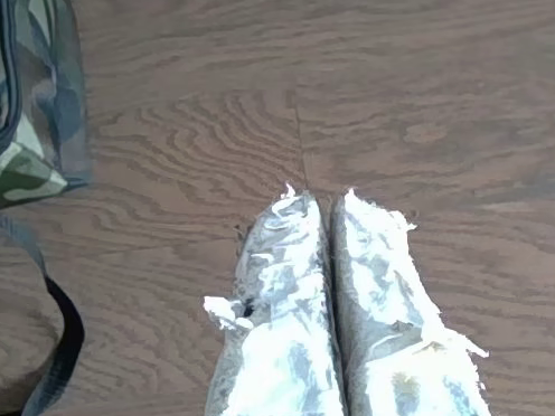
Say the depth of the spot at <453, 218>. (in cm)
I'd say 64.5 centimeters.

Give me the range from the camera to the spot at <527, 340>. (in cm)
That's 61.9 centimeters.

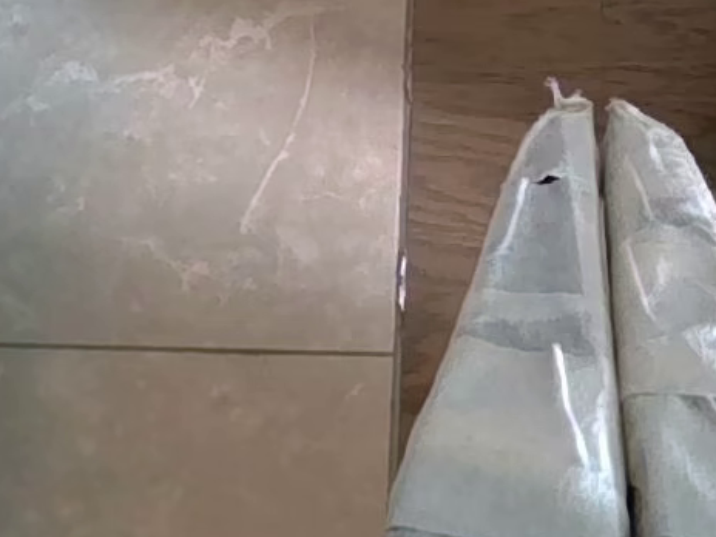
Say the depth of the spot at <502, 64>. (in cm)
I'd say 67.6 centimeters.

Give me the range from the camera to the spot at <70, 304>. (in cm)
That's 69.0 centimeters.

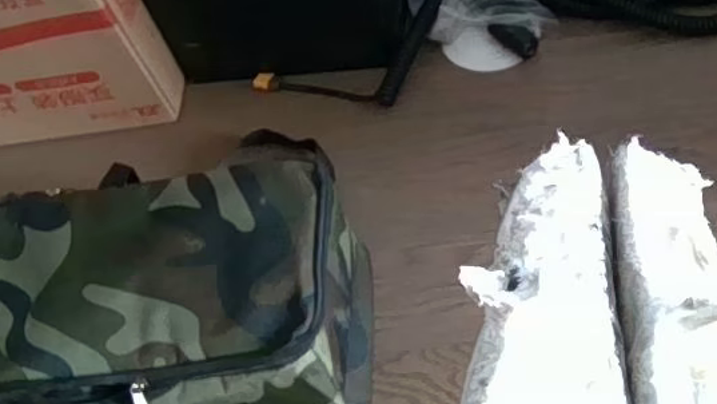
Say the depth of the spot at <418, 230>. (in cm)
I'd say 92.7 centimeters.

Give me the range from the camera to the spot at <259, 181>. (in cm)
That's 76.9 centimeters.

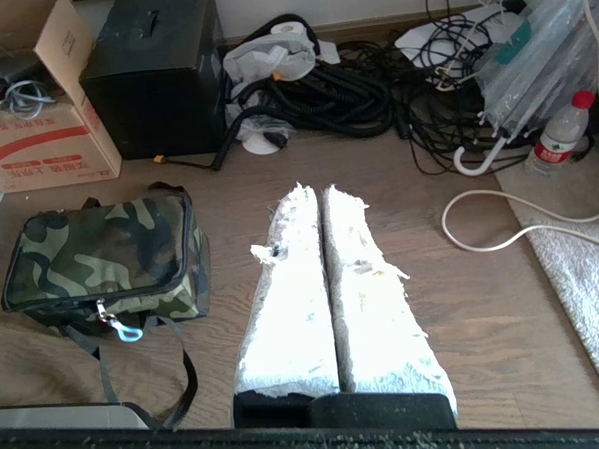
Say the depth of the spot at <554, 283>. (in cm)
I'd say 79.0 centimeters.

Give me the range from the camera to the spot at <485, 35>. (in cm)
That's 111.8 centimeters.

